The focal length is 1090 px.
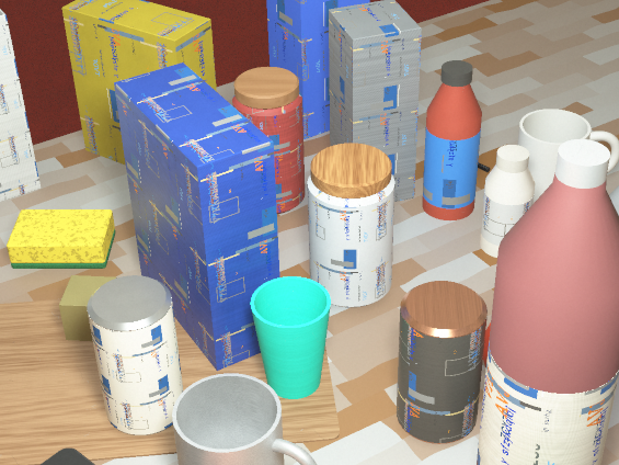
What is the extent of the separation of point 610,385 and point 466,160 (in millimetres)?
408

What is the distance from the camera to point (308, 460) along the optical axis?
2.562ft

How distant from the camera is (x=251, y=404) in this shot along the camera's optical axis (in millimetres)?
841

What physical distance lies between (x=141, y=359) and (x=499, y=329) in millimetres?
284

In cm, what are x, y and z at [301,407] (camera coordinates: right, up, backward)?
(-0.6, -14.7, -91.5)

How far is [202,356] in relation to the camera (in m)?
0.968

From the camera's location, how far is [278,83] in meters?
1.080

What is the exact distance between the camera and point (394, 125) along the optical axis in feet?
3.616

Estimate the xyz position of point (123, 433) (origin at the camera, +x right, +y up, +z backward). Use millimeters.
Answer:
(-154, -166, -895)

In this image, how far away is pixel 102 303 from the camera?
0.840 metres

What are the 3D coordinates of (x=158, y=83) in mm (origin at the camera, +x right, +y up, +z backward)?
(-130, 128, -933)

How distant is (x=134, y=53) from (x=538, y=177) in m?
0.435

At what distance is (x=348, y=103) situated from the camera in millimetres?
1084

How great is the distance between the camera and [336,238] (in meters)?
0.966

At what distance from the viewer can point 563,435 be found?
2.399 ft
